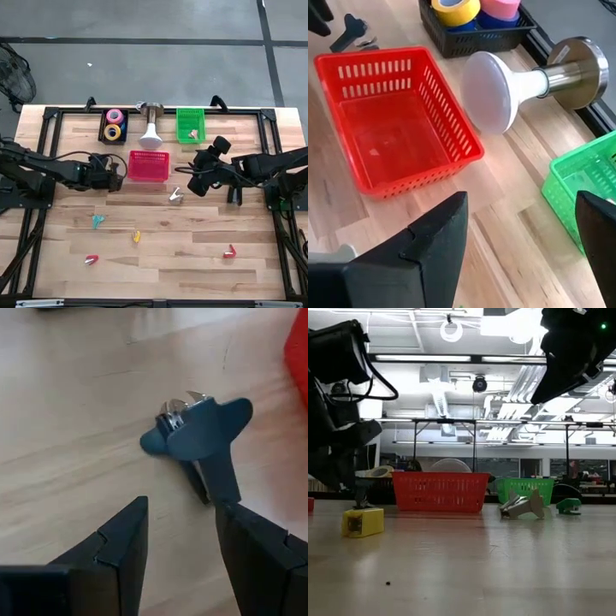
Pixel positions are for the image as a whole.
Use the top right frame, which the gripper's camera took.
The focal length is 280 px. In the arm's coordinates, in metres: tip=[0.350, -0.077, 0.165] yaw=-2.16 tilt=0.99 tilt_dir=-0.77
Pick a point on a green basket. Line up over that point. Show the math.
Green basket: pixel (614, 185)
Where the gripper would land: (458, 283)
Gap right in the picture ≈ 0.201 m
Gap up in the picture ≈ 0.132 m
Picture right, in the arm's axes = (cos(yaw), sin(yaw)) = (cos(-2.16), sin(-2.16)) = (-0.556, -0.831)
Picture up, in the arm's axes = (-sin(yaw), cos(yaw)) = (0.831, -0.556)
Move = gap right × picture right + gap up × picture up = 0.201 × (-0.556, -0.831) + 0.132 × (0.831, -0.556) = (-0.002, -0.240) m
Target = tip + move = (0.350, -0.077) + (-0.002, -0.240) = (0.348, -0.317) m
Length of the move = √((-0.002)² + (-0.240)²) = 0.240 m
Lined up before the move (within 0.02 m)? 0.240 ≥ 0.02, so no
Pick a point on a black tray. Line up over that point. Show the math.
Black tray: pixel (469, 34)
Where the gripper would land: (458, 283)
Gap right in the picture ≈ -0.021 m, after correcting for the viewing angle (in raw pixels, the point is right of the landing spot)
Gap up in the picture ≈ 0.294 m
Picture right, in the arm's axes = (cos(yaw), sin(yaw)) = (cos(-2.16), sin(-2.16)) = (-0.556, -0.831)
Picture up, in the arm's axes = (-sin(yaw), cos(yaw)) = (0.831, -0.556)
Move = gap right × picture right + gap up × picture up = -0.021 × (-0.556, -0.831) + 0.294 × (0.831, -0.556) = (0.256, -0.146) m
Target = tip + move = (0.350, -0.077) + (0.256, -0.146) = (0.606, -0.223) m
Length of the move = √(0.256² + (-0.146)²) = 0.295 m
Lined up before the move (within 0.02 m)? 0.295 ≥ 0.02, so no
